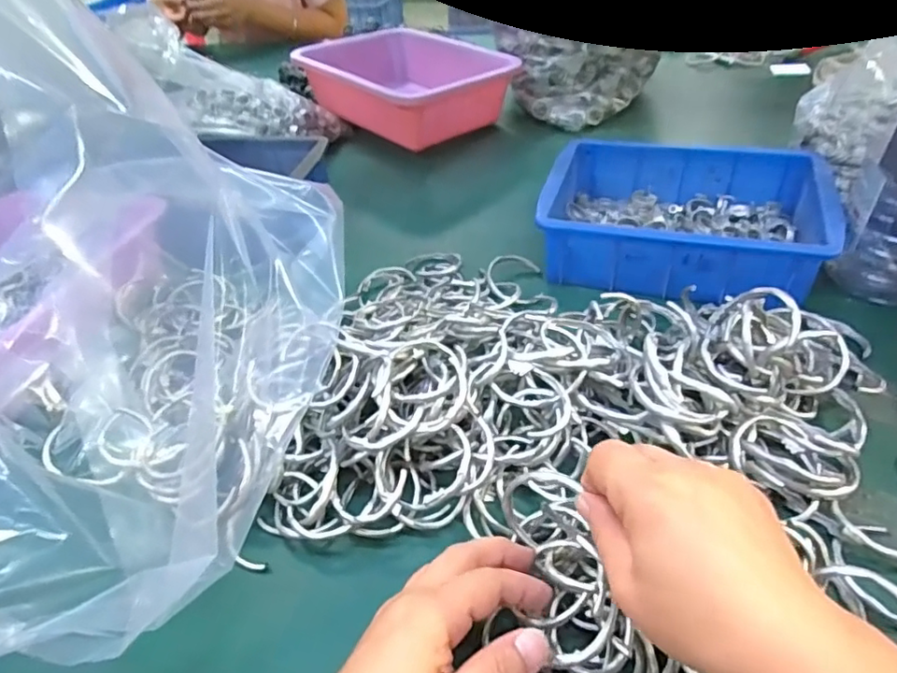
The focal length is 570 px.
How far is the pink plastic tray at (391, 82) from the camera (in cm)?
86.1
